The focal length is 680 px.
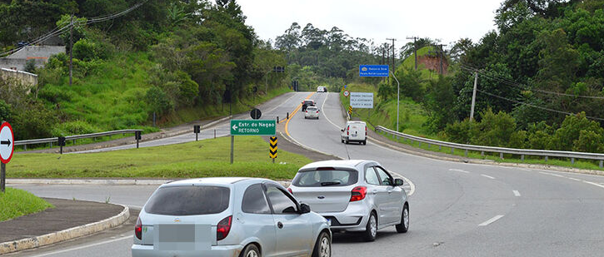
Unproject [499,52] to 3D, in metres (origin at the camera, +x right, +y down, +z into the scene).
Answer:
(21.24, -8.15, 73.57)

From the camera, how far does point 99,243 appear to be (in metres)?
12.8

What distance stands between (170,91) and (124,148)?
74.0 ft

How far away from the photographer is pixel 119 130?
5967cm

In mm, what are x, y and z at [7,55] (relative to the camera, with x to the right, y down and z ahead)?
(-32139, -8011, 74916)

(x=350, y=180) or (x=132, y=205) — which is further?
(x=132, y=205)

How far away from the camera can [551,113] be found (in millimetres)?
61058

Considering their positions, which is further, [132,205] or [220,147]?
[220,147]

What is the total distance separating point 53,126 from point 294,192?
157ft

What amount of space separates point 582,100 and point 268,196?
5506 centimetres

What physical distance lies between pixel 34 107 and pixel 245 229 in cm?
5206

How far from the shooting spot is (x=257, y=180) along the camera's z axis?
9080mm

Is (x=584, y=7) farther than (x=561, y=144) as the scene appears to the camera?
Yes

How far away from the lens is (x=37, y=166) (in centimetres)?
3257

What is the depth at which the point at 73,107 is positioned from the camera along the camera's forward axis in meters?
64.3

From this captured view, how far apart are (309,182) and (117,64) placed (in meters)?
69.3

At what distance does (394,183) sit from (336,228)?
2156 millimetres

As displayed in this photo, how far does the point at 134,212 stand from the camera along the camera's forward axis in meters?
18.6

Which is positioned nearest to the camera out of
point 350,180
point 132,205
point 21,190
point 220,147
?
point 350,180

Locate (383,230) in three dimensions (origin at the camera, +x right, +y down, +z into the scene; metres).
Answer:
(1.83, 2.30, 15.36)

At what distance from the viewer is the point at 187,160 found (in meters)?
35.9

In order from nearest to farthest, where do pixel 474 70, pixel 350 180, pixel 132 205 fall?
1. pixel 350 180
2. pixel 132 205
3. pixel 474 70

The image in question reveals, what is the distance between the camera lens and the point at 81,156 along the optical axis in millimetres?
38819
